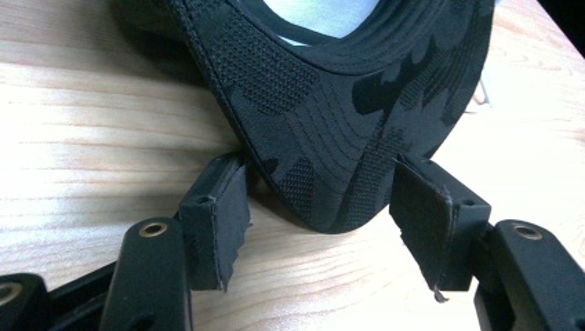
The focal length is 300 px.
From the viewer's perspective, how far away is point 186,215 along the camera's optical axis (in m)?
0.070

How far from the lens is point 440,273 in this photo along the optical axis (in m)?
0.076

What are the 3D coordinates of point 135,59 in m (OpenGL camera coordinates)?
(-0.072, 0.048, -0.136)

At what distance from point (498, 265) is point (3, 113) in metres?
0.154

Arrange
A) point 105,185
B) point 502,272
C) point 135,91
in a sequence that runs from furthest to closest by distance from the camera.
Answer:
1. point 135,91
2. point 105,185
3. point 502,272

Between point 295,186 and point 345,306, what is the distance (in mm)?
54

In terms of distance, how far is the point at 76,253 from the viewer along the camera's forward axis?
0.308 ft

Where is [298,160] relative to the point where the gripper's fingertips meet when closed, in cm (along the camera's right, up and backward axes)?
(-0.2, -0.3, -0.7)

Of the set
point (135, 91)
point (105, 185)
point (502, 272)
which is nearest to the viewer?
point (502, 272)

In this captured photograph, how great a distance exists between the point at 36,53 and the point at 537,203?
0.312 metres

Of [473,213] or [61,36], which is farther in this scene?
[61,36]

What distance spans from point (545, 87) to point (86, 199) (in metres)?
0.457

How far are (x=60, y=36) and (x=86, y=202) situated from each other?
3.02 inches

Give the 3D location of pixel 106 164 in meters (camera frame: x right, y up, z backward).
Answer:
(-0.068, 0.000, -0.110)

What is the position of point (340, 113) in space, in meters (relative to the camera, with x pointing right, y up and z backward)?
(0.016, 0.017, -0.100)

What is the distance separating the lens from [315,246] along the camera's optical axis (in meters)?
0.130

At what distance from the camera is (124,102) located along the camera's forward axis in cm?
12.4

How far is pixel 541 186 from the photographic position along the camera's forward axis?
23.6cm

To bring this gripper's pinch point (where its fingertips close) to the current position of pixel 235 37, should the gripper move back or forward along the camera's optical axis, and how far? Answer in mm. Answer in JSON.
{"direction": "back", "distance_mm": 20}

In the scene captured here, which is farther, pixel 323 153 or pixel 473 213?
pixel 323 153

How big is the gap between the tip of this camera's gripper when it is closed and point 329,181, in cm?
2.2

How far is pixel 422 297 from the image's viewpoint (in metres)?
0.140

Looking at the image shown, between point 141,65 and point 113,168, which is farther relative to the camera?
point 141,65

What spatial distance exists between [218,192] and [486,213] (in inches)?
2.55

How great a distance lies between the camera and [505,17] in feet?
1.360

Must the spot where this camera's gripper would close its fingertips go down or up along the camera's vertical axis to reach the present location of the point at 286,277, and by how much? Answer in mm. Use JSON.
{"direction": "down", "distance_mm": 49}

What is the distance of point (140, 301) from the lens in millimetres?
50
